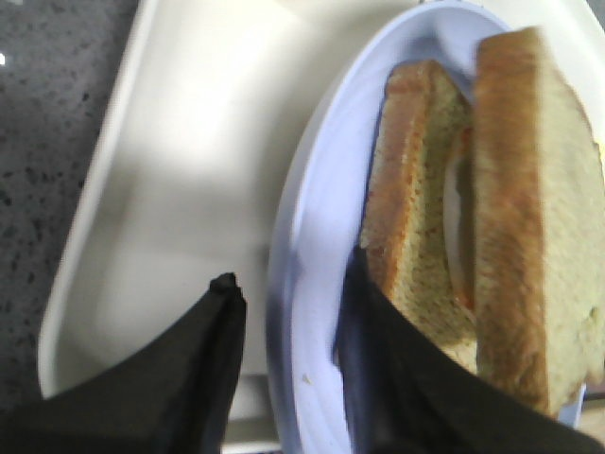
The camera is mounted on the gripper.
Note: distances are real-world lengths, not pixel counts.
The straight-line distance between the spot at pixel (183,134) and the spot at pixel (164,78) is 17 millimetres.
The distance from the camera to the spot at pixel (376,164) is 172 millimetres.
A straight line from the spot at pixel (356,208) to the spot at pixel (76,288) would be 95 millimetres long.
Comparing how far the spot at pixel (199,383) and the spot at pixel (164,78) are from the camera, the nearer is the spot at pixel (199,383).
Of the spot at pixel (76,288) and the spot at pixel (356,208), the lower depth value goes to the spot at pixel (76,288).
Between the spot at pixel (9,239) and the spot at pixel (183,134), the one that comes first in depth is the spot at pixel (9,239).
The direct distance between the spot at pixel (199,383) and the spot at pixel (9,239) works out to 68 millimetres.
